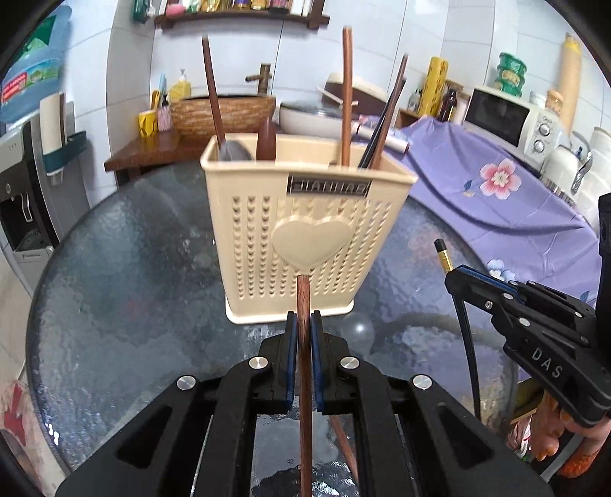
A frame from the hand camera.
Operator: At what distance from the camera does pixel 371,222 appear? A rough figure will do. Tell me briefly.
Robot: Around 16cm.
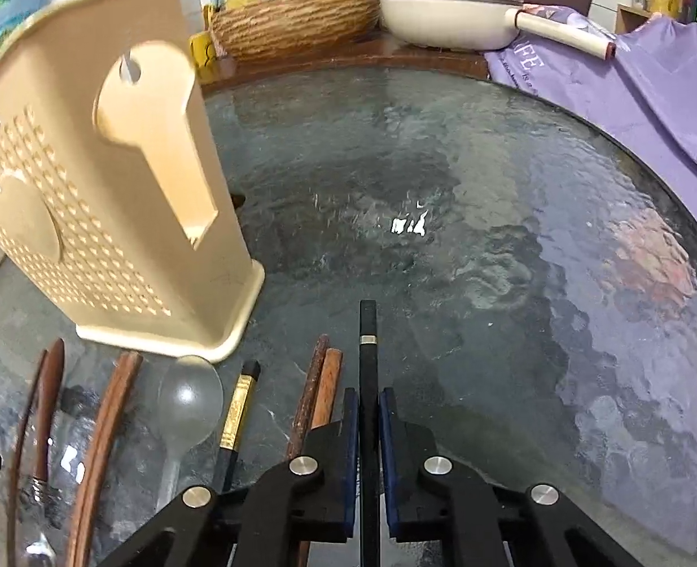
Operator: At what distance from the camera does pixel 226,125 appear? A rough figure will do. Tell me briefly.
Robot: Around 38cm.
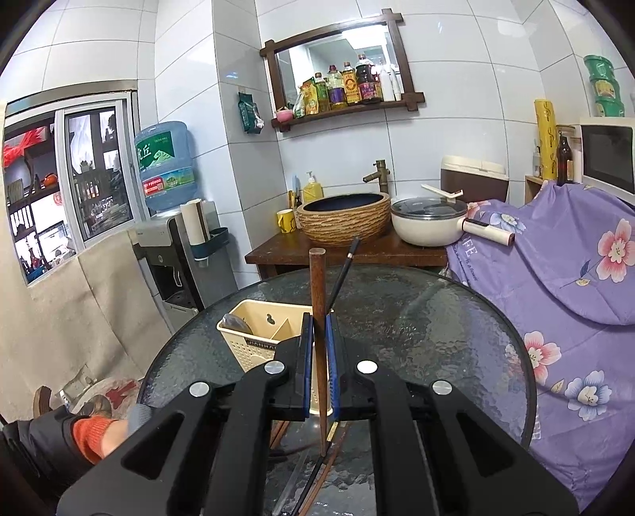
Operator: At what distance from the camera does pixel 186,231 appear? A rough figure will do. Tell me briefly.
Robot: Around 89cm.
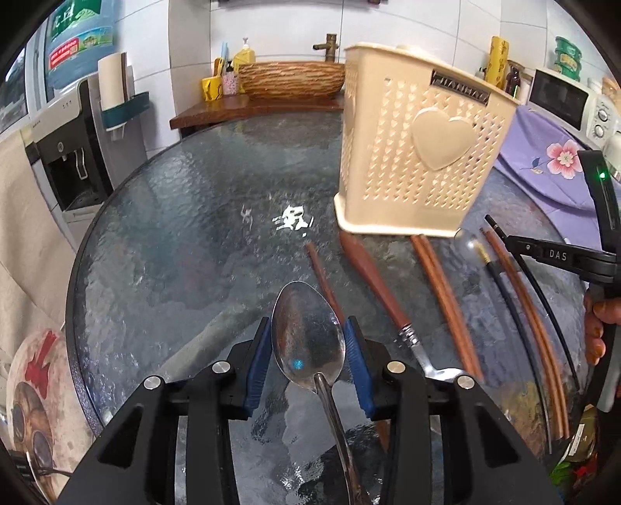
Operator: At what distance from the camera does pixel 139,202 appear? A rough figure will do. Tell me briefly.
Robot: Around 25cm.
